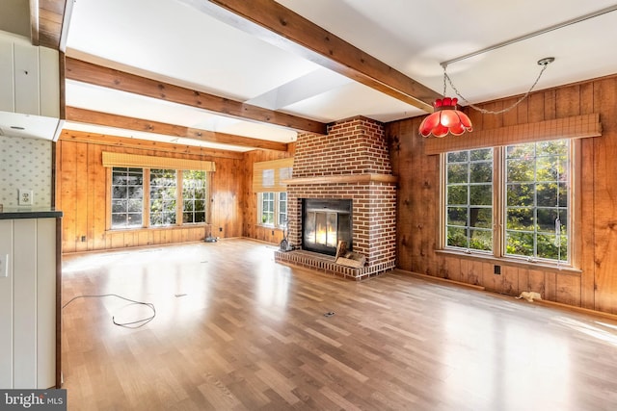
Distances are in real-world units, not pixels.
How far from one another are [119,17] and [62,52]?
0.51 meters

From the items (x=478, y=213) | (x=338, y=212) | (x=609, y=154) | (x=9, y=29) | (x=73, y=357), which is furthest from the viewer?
(x=338, y=212)

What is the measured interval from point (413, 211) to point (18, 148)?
4705 millimetres

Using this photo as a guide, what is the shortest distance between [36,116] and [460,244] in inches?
193

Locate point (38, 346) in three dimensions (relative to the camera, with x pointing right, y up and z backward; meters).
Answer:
(-1.68, -0.88, -1.80)

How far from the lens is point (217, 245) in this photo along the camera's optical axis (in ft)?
24.4

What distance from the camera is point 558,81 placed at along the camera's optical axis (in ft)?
10.7

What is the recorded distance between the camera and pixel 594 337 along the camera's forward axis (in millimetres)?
2668

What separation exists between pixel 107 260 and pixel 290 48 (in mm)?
5636

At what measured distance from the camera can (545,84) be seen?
334cm

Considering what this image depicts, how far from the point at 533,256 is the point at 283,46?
3.92 meters

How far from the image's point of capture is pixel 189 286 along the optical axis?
4.10m

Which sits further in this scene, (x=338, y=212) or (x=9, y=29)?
(x=338, y=212)

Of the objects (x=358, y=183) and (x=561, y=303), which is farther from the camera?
(x=358, y=183)

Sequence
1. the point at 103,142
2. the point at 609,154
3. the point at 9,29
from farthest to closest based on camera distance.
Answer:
the point at 103,142 > the point at 609,154 > the point at 9,29

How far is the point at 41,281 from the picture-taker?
182 centimetres

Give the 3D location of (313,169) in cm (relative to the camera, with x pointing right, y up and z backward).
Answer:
(10, 67, -548)

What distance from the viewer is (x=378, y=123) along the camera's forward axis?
16.3ft

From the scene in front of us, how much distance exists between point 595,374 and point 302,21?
3.33 meters

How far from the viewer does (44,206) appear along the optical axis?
6.44 ft

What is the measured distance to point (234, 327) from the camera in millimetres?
2807

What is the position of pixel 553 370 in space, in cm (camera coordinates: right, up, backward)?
(182, -122, -215)

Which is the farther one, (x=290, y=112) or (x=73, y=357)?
(x=290, y=112)
